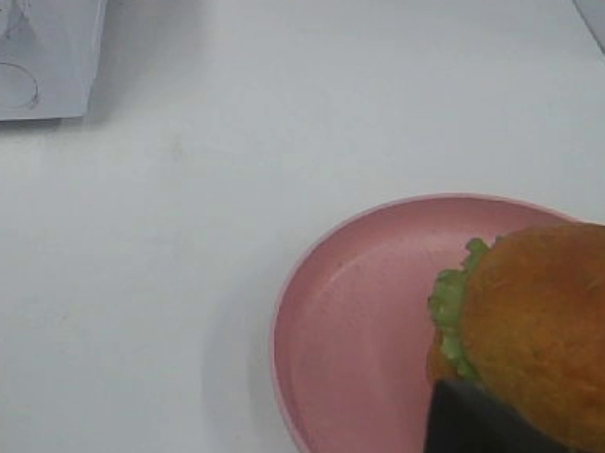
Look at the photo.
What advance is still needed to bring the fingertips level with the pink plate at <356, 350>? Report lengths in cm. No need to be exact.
About 25 centimetres, forward only.
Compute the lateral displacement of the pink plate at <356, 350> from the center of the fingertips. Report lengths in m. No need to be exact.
Should be 0.08 metres to the right.
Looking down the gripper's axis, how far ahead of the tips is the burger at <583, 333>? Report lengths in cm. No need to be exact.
16 centimetres forward.
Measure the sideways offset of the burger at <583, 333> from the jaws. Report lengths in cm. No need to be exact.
Close to 14 centimetres to the right.
